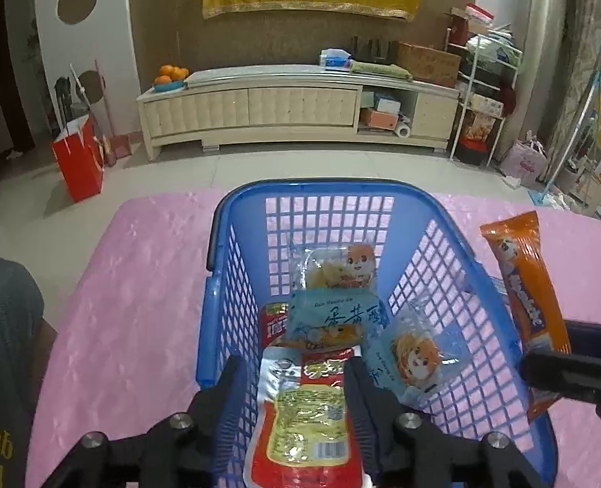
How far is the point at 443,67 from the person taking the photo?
1343 millimetres

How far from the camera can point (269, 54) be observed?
151.6 centimetres

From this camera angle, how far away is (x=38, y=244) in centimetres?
102.3

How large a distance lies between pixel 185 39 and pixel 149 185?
0.92 metres

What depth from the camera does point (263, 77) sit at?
130.1 centimetres

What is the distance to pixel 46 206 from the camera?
1.25 metres

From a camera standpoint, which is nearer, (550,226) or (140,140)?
(550,226)

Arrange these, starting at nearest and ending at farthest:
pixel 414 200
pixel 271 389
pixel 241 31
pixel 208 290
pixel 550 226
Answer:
pixel 208 290 < pixel 271 389 < pixel 414 200 < pixel 550 226 < pixel 241 31

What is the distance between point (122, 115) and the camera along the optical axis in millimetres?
1580

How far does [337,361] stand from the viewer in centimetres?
24.3

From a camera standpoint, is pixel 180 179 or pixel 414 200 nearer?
pixel 414 200

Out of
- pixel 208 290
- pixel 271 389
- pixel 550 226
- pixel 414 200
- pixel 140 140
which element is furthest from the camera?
pixel 140 140

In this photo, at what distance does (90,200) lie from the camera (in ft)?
4.11

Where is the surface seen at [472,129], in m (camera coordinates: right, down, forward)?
(0.993, -0.698, 1.479)

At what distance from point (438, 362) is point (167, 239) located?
0.35m

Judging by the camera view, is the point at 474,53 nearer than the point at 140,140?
Yes

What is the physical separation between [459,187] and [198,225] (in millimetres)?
1423

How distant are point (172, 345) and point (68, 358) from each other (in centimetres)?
12.9

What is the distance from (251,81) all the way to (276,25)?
1.580 ft

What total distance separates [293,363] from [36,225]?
1639mm

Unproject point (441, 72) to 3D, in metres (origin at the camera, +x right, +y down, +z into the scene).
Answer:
(0.779, -0.984, 1.365)

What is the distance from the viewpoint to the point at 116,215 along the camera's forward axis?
41.9 cm

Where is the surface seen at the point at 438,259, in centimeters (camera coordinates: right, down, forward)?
(11.4, 1.0, 23.3)
